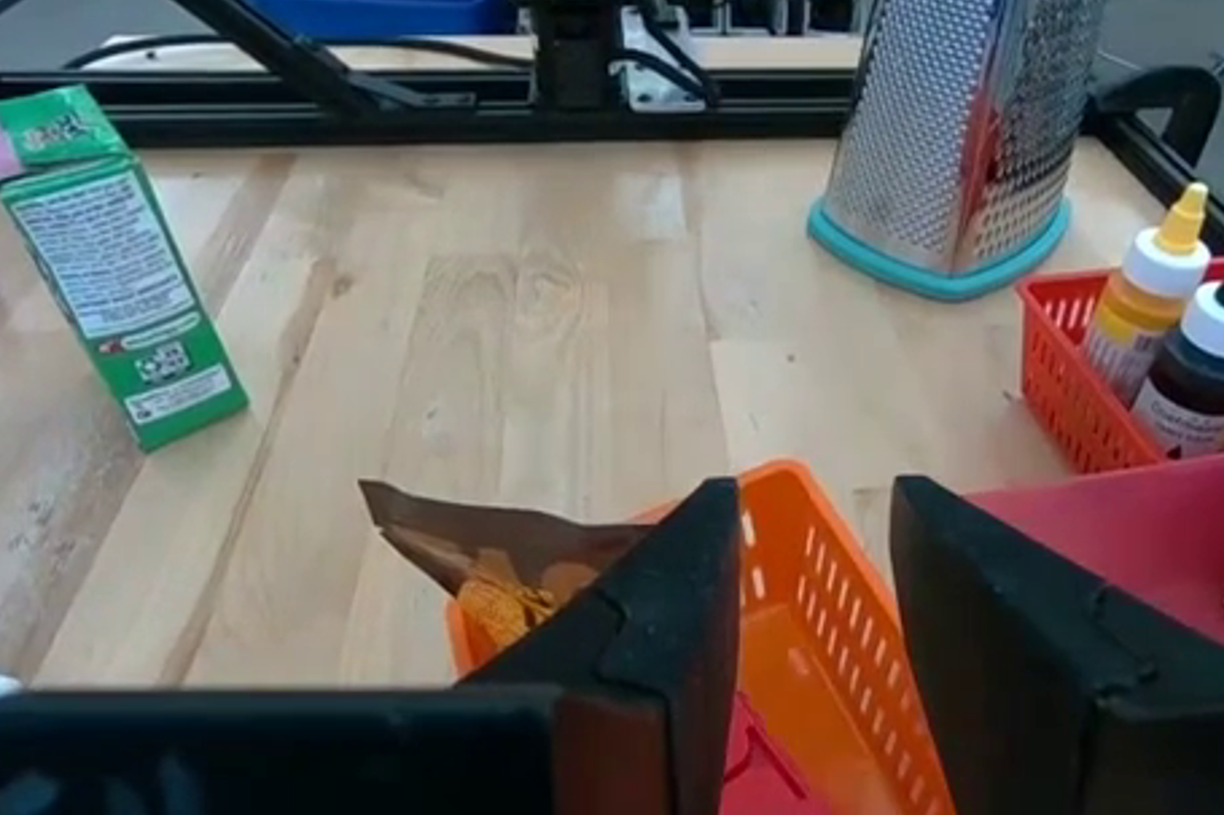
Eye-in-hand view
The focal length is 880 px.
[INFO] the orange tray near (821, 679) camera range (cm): 28.2
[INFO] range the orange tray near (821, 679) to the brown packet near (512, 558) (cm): 13.6
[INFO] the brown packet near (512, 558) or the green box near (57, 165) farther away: green box
